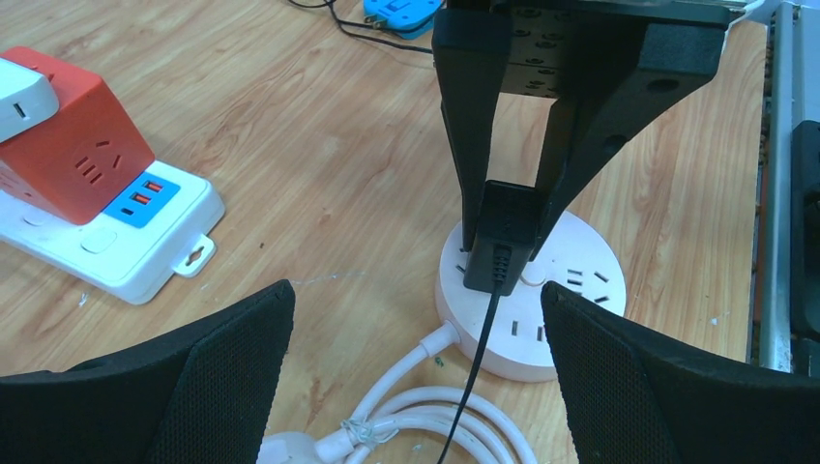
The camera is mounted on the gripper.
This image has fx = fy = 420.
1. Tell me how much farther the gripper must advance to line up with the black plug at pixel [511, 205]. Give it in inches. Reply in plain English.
Counting only the direction the gripper points, the black plug at pixel [511, 205] is ahead of the jaw tips by 2.0 inches.
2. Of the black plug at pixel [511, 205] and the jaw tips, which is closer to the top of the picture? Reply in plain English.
The black plug at pixel [511, 205] is closer to the top edge than the jaw tips.
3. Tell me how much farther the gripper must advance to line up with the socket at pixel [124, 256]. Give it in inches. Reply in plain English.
Counting only the direction the gripper points, the socket at pixel [124, 256] is ahead of the jaw tips by 1.9 inches.
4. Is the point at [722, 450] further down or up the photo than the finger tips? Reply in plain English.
The point at [722, 450] is further down in the photo.
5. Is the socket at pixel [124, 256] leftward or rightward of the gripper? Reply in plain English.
Measured against the claw, the socket at pixel [124, 256] lies left.
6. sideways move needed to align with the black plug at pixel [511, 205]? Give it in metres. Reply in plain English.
Measured sideways from the fingers, the position of the black plug at pixel [511, 205] is 0.042 metres right.
